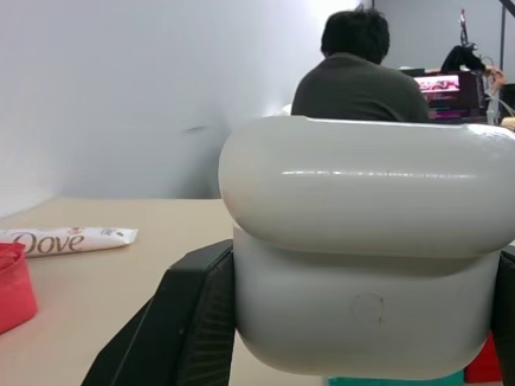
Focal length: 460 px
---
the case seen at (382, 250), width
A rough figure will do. About 2 inches
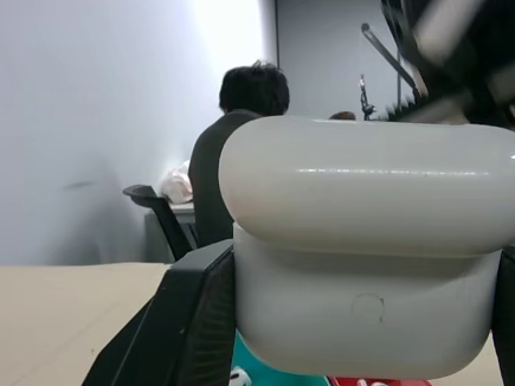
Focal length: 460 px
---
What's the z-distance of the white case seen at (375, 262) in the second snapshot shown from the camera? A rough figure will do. About 3 inches
